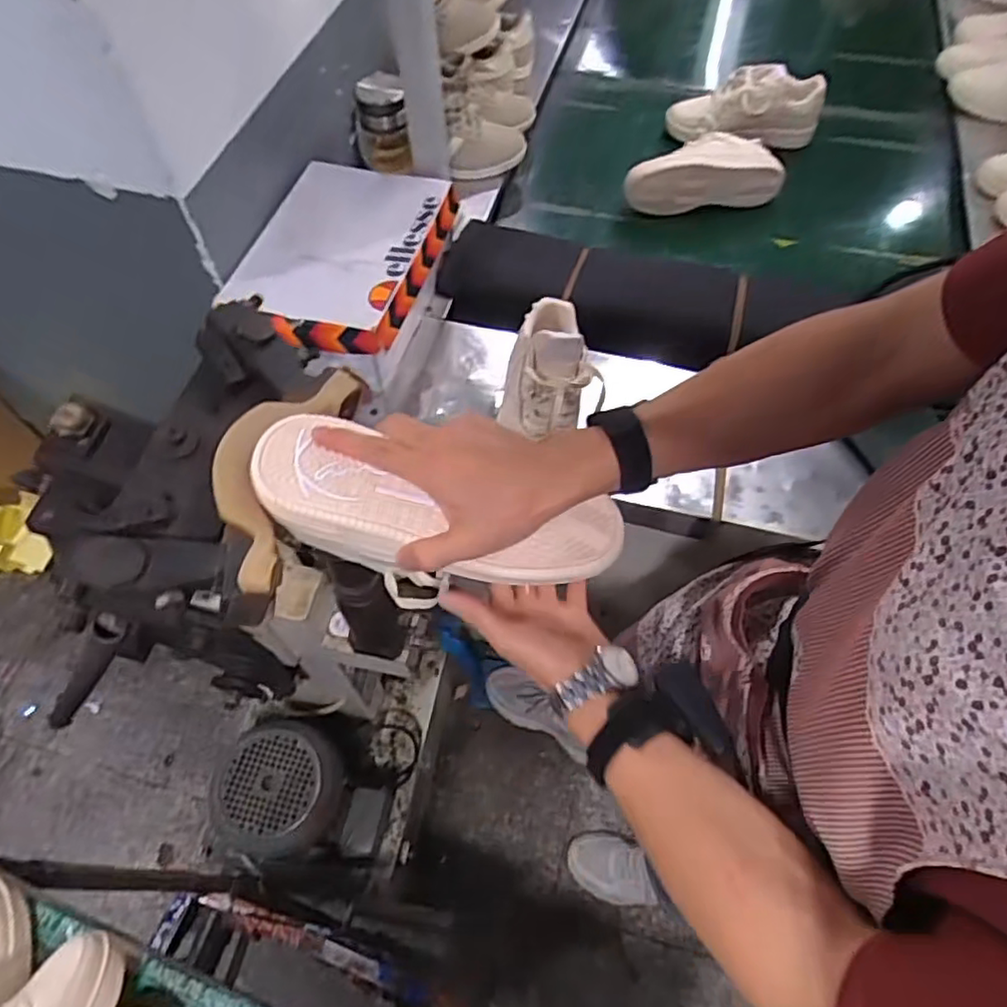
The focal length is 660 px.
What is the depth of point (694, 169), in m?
1.049
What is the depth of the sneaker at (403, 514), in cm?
50.7
